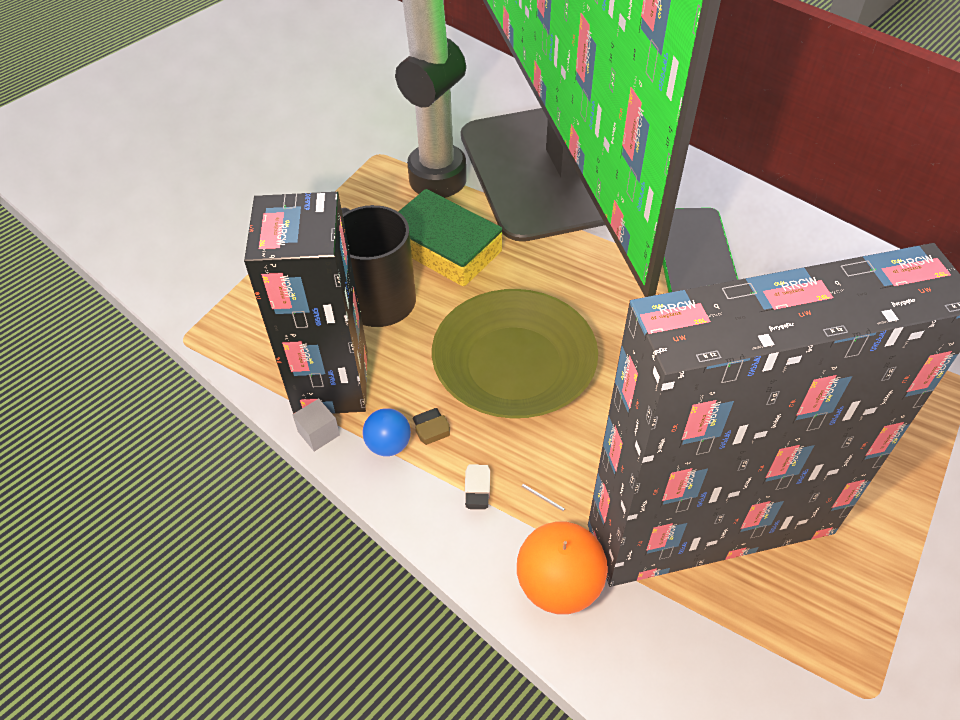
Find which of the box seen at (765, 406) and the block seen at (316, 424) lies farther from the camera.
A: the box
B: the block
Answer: B: the block
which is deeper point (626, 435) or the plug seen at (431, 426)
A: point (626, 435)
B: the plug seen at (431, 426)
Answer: B: the plug seen at (431, 426)
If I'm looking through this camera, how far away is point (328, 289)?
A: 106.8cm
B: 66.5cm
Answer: B: 66.5cm
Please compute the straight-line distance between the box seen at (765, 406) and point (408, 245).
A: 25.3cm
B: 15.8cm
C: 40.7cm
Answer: C: 40.7cm
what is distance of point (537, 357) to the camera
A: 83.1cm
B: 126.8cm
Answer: A: 83.1cm
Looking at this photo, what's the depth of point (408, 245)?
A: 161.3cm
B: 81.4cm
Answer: B: 81.4cm
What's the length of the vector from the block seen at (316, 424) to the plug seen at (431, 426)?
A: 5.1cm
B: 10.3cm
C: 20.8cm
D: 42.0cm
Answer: B: 10.3cm
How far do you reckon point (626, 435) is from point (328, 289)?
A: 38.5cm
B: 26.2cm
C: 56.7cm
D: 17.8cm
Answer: B: 26.2cm
